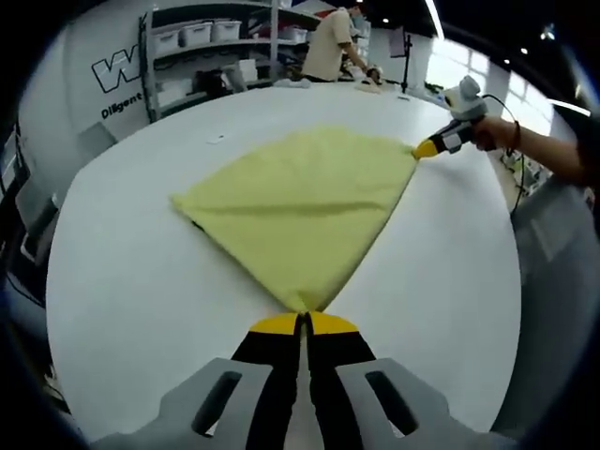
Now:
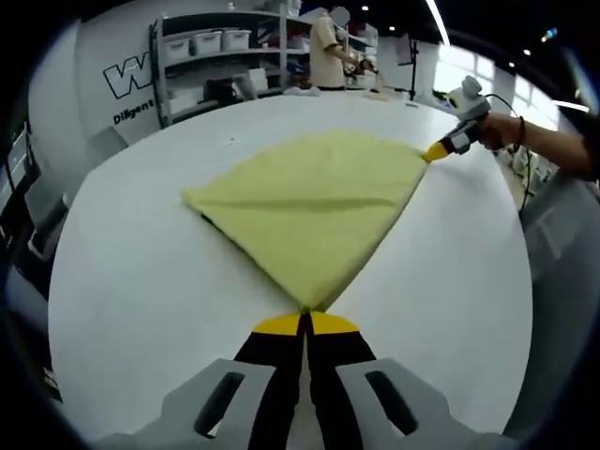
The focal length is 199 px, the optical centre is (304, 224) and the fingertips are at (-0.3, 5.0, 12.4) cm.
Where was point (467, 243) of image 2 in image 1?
[455, 244]
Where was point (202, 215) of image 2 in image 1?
[192, 221]
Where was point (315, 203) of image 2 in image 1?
[304, 207]
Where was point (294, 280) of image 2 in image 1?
[285, 287]
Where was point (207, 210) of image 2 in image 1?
[196, 216]
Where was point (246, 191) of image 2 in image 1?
[236, 195]
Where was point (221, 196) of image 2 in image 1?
[209, 202]
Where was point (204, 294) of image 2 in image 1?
[199, 302]
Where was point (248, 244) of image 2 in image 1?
[239, 251]
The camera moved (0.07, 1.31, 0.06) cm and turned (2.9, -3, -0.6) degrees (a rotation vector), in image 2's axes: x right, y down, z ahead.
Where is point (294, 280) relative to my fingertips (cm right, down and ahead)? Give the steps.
Match in image 1: (285, 287)
Lens distortion: small
With the camera's turn undone = (285, 287) rotated by (-2.9, 3, 0.6) degrees = (295, 298)
Disparity in y = 298 - 280 = 18 px
Pixels from centre = 298 - 224 = 74 px
Depth = (focal length × move down - pixels from centre × move ahead) / disparity = (199 × 1.31 - 74 × 0.06) / 18 = (260.69 - 4.44) / 18 = 256.25 / 18 = 14.2 cm
Right of the camera = (x - centre x) × depth / focal length = (294 - 304) × 14.2 / 199 = -0.7 cm
Down from the camera = (y - centre y) × depth / focal length = (280 - 224) × 14.2 / 199 = 4.0 cm
Offset = (right, down, depth) - fingertips = (-0.7, 4.0, 14.2) - (-0.3, 5.0, 12.4) = (-0.4, -1.0, 1.8) cm
If I closed now, would that point be between the fingertips? no
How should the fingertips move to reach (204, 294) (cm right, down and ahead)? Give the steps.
Match in image 1: (199, 302)
Lens distortion: too large to triangulate
Estimated depth ≈ 13.5 cm
Right of the camera ≈ -7.8 cm
Down from the camera ≈ 5.5 cm
Offset = (right, down, depth) - fingertips = (-7.8, 5.5, 13.5) - (-0.3, 5.0, 12.4) = (-7.5, 0.5, 1.1) cm
If I closed now, would that point be between the fingertips? no
